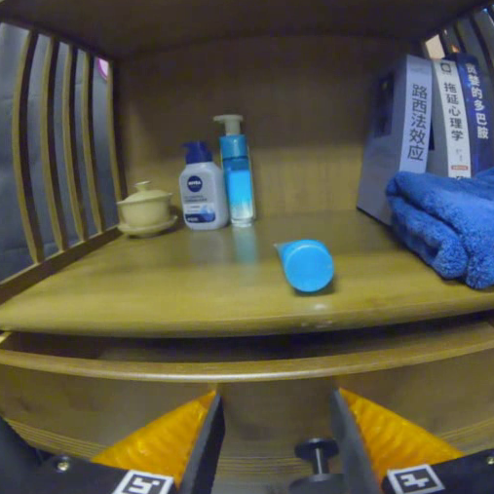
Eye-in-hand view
Input: If you slide a card upward over the picture from the bottom, which of the light blue pump bottle @ <237, 169> or the cap @ <306, 259> disappears sooner?
A) the light blue pump bottle
B) the cap
Output: B
Input: Does the blue towel @ <488, 225> appear somewhere other than left of the photo's centre?
A) yes
B) no
Output: A
Input: If the camera rolled a full turn around its lens axis, which side of the image would the blue towel @ <488, 225> be on, right or left?
A) right
B) left
Output: A
Input: If a flash went off at the camera, which object would its light reach last, the cap @ <306, 259> or the light blue pump bottle @ <237, 169>?
A) the light blue pump bottle
B) the cap
Output: A
